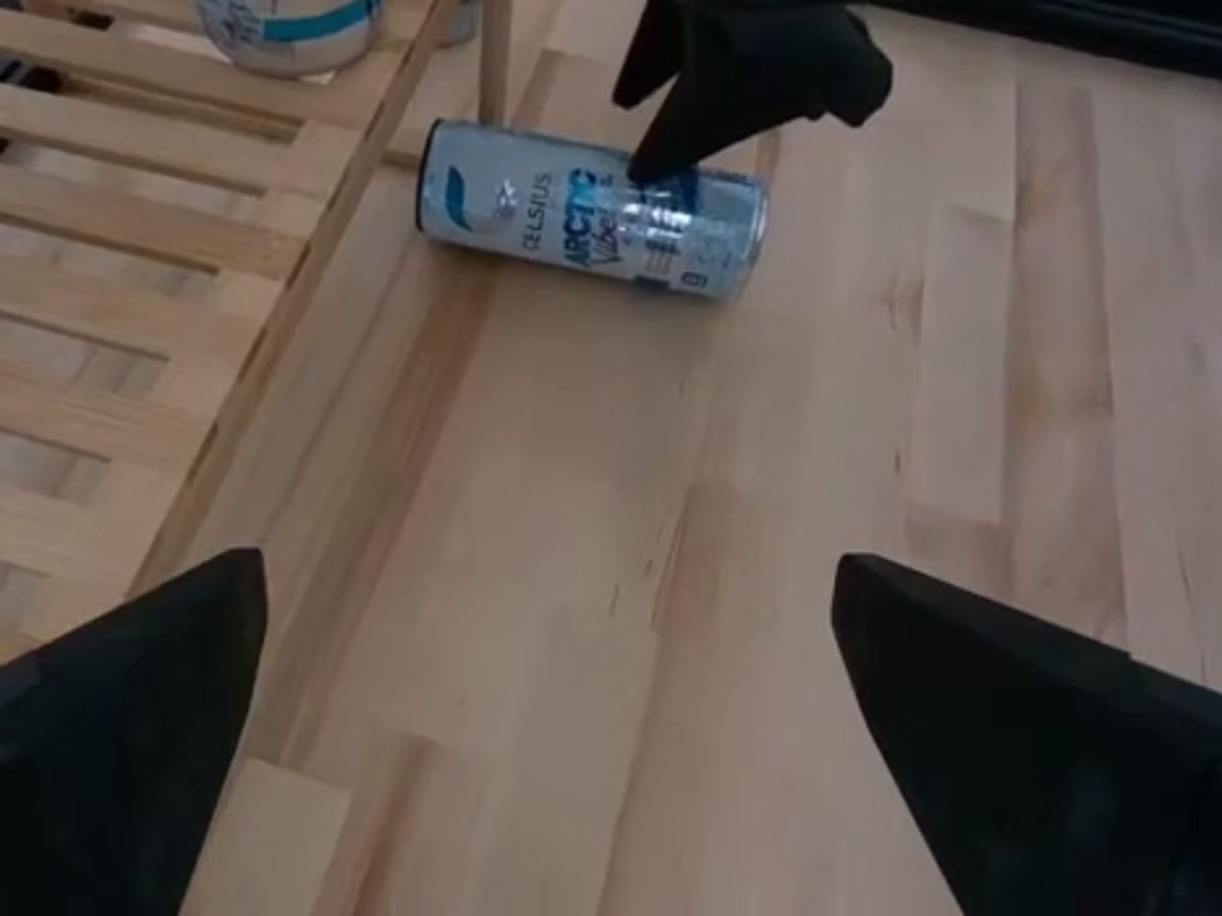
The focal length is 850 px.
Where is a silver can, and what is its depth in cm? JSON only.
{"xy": [289, 22], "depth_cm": 21.6}
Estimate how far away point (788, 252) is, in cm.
43.7
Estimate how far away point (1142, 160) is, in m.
0.485
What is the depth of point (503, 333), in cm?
40.3
